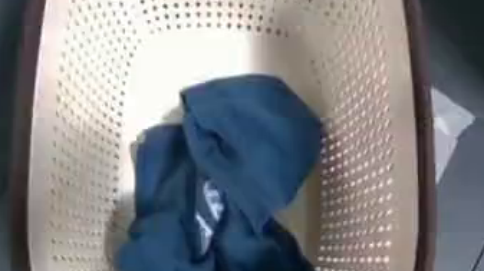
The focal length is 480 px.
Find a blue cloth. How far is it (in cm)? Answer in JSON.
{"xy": [224, 164], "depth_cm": 49.4}
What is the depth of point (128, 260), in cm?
48.1
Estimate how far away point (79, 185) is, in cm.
44.9
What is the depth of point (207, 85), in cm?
54.0
